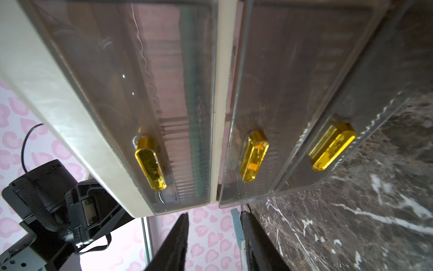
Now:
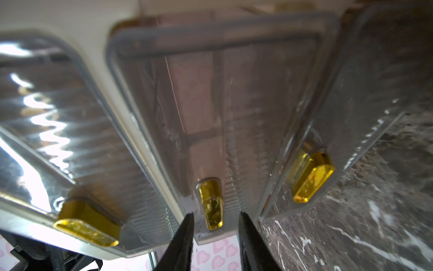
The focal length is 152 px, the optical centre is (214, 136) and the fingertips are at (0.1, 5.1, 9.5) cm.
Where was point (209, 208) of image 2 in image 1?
[253, 154]
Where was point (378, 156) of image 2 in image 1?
[382, 135]
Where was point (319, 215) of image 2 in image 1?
[323, 196]
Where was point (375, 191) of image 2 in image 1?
[377, 165]
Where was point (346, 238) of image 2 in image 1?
[348, 211]
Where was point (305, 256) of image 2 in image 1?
[306, 237]
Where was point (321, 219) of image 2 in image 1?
[325, 198]
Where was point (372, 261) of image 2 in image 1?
[370, 227]
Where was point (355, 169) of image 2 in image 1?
[361, 148]
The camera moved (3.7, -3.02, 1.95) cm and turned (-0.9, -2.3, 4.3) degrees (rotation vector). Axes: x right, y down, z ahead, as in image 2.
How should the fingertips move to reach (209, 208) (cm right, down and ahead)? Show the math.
Same point in image 1: (253, 154)
Lens distortion: small
With the camera's turn undone = (253, 154) rotated by (0.9, 2.3, -4.3) degrees = (261, 149)
Parallax in y = 149 − 208 = -59 px
Pixels from centre = 149 − 136 = 13 px
Depth = (focal length × move down − pixels from centre × move ahead) ÷ parallax = (152 × (-3.02) − 13 × 1.95) ÷ (-59) = (-459.04 − 25.35) ÷ (-59) = -484.39 ÷ (-59) = 8.2 cm
Right of the camera ≈ -0.3 cm
Down from the camera ≈ 3.7 cm
From the fingertips = (right, down, depth) − fingertips = (-0.3, 3.7, 8.2) − (0.1, 5.1, 9.5) = (-0.4, -1.4, -1.3) cm
Between the fingers? no
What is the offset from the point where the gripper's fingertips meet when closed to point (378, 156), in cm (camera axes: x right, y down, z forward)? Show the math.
Same point in image 1: (382, 135)
Lens distortion: small
With the camera's turn undone = (382, 135) rotated by (0.9, 2.3, -4.3) degrees = (396, 119)
Parallax in y = 119 − 156 = -37 px
Pixels from centre = 119 − 136 = -17 px
Depth = (focal length × move down − pixels from centre × move ahead) ÷ parallax = (152 × (-3.02) − (-17) × 1.95) ÷ (-37) = (-459.04 − (-33.15)) ÷ (-37) = -425.89 ÷ (-37) = 11.5 cm
Right of the camera = (x − centre x) × depth ÷ focal length = (378 − 214) × 11.5 ÷ 152 = 12.4 cm
Down from the camera = (y − centre y) × depth ÷ focal length = (156 − 136) × 11.5 ÷ 152 = 1.5 cm
From the fingertips = (right, down, depth) − fingertips = (12.4, 1.5, 11.5) − (0.1, 5.1, 9.5) = (12.3, -3.6, 2.0) cm
Between the fingers? no
